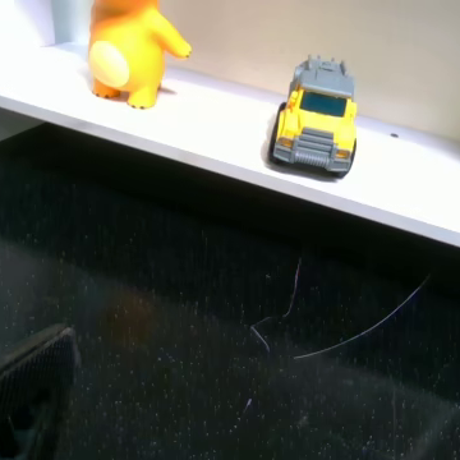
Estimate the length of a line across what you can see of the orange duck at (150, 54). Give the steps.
Actual span: about 8.7 cm
Edges: (88, 54), (191, 54)
Span in pixels = 191 - 88 = 103 px
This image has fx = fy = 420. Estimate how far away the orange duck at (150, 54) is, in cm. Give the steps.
Distance from the camera = focal length * actual span / span in pixels = 420 * 8.7 / 103 = 35.5 cm
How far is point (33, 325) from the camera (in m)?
0.276
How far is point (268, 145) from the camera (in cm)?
34.7
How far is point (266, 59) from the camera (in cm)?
45.8
